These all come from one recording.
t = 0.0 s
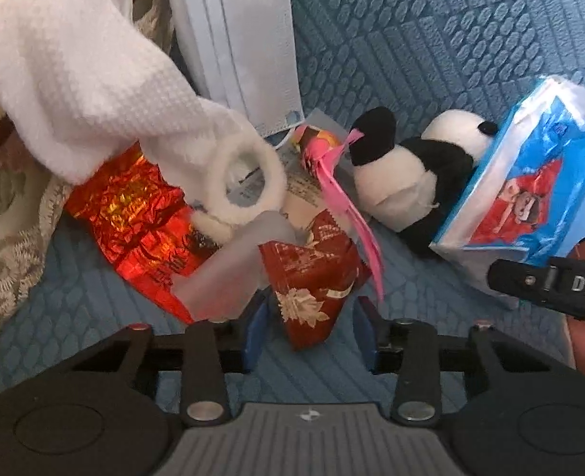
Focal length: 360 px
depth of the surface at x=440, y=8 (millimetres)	170
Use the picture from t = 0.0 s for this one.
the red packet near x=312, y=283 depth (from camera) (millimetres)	159
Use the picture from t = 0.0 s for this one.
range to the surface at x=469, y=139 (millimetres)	195
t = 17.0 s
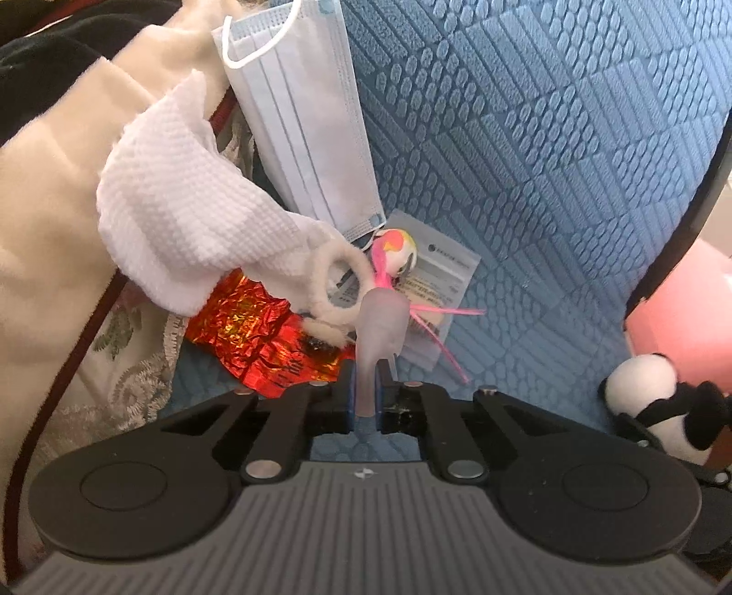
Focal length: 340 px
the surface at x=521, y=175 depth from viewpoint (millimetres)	224
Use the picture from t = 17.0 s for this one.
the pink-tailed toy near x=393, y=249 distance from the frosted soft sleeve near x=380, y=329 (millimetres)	86
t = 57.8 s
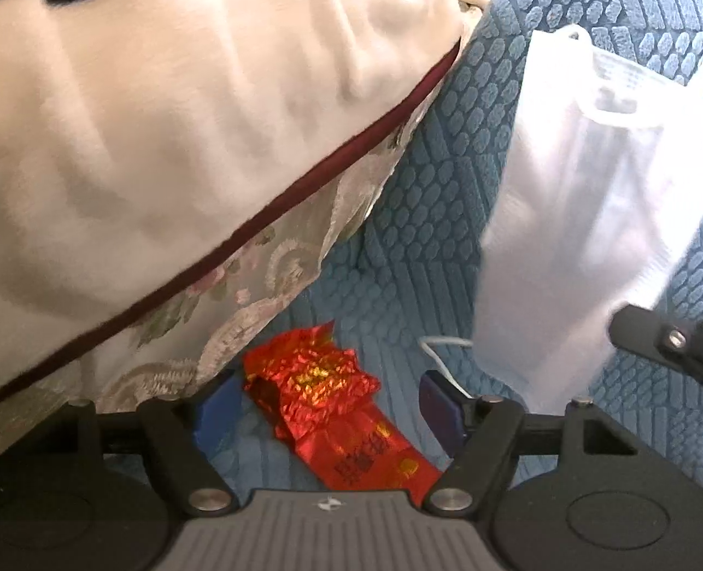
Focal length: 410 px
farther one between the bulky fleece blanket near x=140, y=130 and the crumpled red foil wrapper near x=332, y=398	crumpled red foil wrapper
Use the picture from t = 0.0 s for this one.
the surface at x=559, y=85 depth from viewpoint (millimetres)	158
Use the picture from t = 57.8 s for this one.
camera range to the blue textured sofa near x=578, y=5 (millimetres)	143
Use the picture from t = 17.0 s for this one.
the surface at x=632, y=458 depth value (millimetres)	50
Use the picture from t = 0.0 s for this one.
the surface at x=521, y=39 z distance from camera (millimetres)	167
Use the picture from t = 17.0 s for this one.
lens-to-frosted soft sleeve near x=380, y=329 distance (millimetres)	156
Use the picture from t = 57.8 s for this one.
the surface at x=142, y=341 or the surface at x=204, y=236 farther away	surface at x=142, y=341
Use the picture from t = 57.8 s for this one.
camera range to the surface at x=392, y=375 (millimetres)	206
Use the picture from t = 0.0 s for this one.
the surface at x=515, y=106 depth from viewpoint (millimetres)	178
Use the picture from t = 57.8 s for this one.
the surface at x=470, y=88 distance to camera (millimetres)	187
